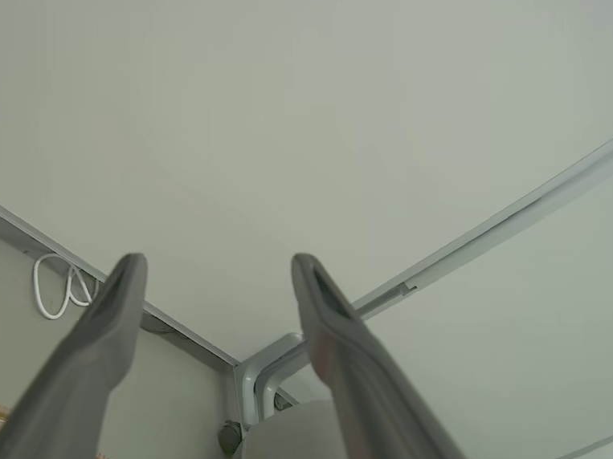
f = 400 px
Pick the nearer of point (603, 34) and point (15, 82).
Point (15, 82) is closest.
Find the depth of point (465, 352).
Its depth is about 105.8 centimetres.
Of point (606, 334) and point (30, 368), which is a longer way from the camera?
Point (606, 334) is more distant.
